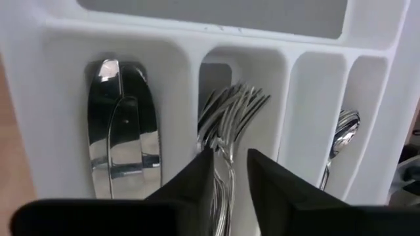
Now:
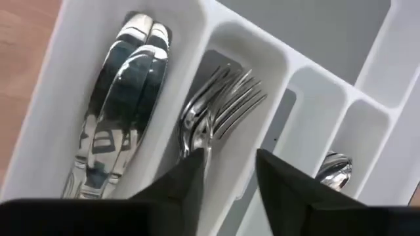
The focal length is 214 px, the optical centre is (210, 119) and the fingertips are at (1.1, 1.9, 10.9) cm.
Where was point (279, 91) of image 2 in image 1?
[284, 90]
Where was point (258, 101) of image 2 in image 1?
[263, 103]
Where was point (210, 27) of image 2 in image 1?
[198, 64]
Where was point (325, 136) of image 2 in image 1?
[333, 107]
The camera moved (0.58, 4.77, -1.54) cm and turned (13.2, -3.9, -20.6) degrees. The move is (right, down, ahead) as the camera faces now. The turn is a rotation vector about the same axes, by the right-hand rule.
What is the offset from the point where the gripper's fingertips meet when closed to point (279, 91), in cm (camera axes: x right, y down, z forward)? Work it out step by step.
Same point in image 1: (284, 90)
Lens distortion: small
With the camera's turn undone = (284, 90) rotated by (-13.2, 3.9, 20.6) degrees = (298, 170)
Disparity in y = 170 - 91 = 79 px
Pixels from centre = 170 - 119 = 51 px
Depth = (focal length · move down - pixels from centre · move ahead) / disparity = (214 · 4.77 - 51 · (-1.54)) / 79 = (1020.78 - (-78.54)) / 79 = 1099.32 / 79 = 13.9 cm
Right of the camera = (x - centre x) · depth / focal length = (279 - 210) · 13.9 / 214 = 4.5 cm
Down from the camera = (y - centre y) · depth / focal length = (91 - 119) · 13.9 / 214 = -1.8 cm
From the fingertips = (right, down, depth) - fingertips = (4.5, -1.8, 13.9) - (1.1, 1.9, 10.9) = (3.4, -3.7, 3.0) cm
Between the fingers? no
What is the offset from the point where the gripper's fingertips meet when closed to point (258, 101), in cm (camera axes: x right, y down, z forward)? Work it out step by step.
Same point in image 1: (263, 103)
Lens distortion: small
With the camera's turn undone = (263, 103) rotated by (-13.2, 3.9, 20.6) degrees = (273, 175)
Disparity in y = 175 - 101 = 74 px
Pixels from centre = 175 - 119 = 56 px
Depth = (focal length · move down - pixels from centre · move ahead) / disparity = (214 · 4.77 - 56 · (-1.54)) / 74 = (1020.78 - (-86.24)) / 74 = 1107.02 / 74 = 15.0 cm
Right of the camera = (x - centre x) · depth / focal length = (258 - 210) · 15.0 / 214 = 3.4 cm
Down from the camera = (y - centre y) · depth / focal length = (101 - 119) · 15.0 / 214 = -1.3 cm
From the fingertips = (right, down, depth) - fingertips = (3.4, -1.3, 15.0) - (1.1, 1.9, 10.9) = (2.3, -3.2, 4.1) cm
Between the fingers? no
